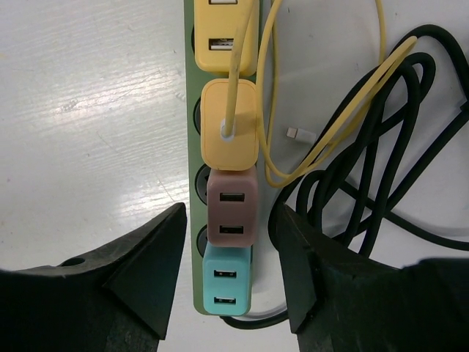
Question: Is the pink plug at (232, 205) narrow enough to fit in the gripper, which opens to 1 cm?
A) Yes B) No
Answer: B)

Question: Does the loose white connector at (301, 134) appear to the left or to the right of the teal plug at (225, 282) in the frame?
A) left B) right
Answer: B)

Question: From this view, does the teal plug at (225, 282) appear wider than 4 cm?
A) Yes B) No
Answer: B)

